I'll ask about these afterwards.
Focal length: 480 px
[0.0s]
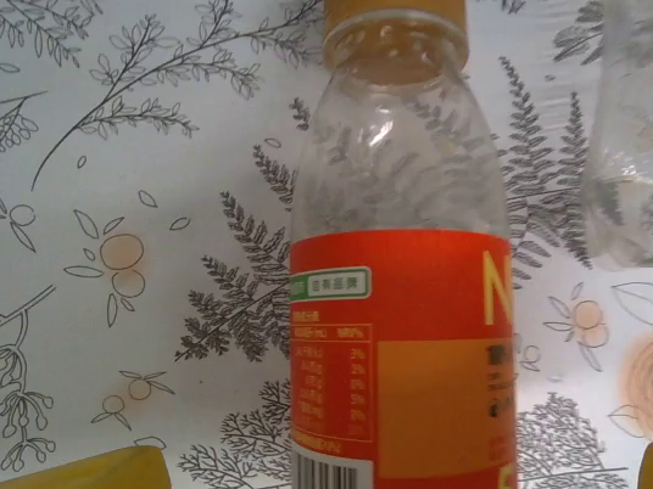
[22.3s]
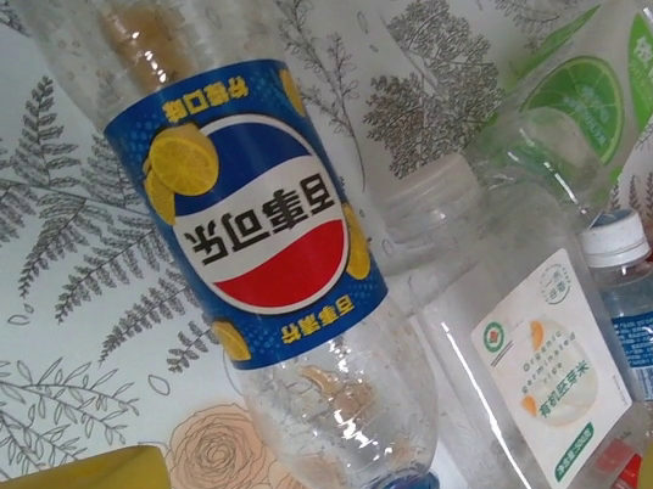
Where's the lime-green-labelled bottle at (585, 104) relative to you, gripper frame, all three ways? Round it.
Right by 3 inches; up by 2 inches; forward by 6 inches.
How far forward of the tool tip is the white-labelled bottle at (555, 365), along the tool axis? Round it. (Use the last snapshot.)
4 inches.
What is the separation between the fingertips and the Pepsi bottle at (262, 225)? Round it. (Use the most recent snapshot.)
3 inches.
